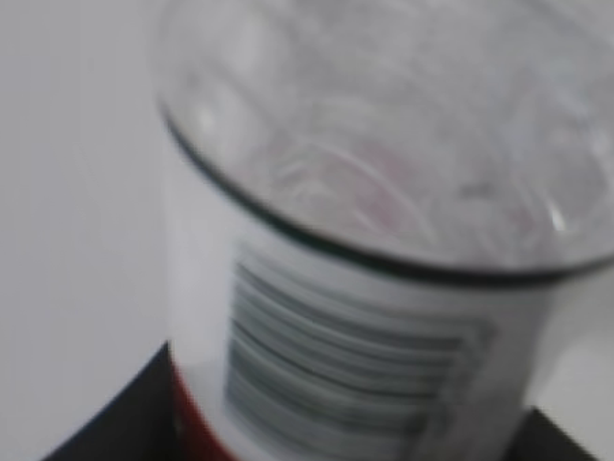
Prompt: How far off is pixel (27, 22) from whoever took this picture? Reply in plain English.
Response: Relative to the camera, pixel (27, 22) sits at a depth of 0.31 meters.

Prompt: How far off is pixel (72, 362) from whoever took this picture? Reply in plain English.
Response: Relative to the camera, pixel (72, 362) sits at a depth of 0.31 meters.

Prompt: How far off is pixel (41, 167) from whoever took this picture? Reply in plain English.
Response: Relative to the camera, pixel (41, 167) sits at a depth of 0.31 meters.

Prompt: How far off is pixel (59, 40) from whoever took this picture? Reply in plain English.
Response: Relative to the camera, pixel (59, 40) sits at a depth of 0.32 meters.

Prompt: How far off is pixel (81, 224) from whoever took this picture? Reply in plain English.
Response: Relative to the camera, pixel (81, 224) sits at a depth of 0.31 meters.

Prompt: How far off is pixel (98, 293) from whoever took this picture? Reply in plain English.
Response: Relative to the camera, pixel (98, 293) sits at a depth of 0.32 meters.

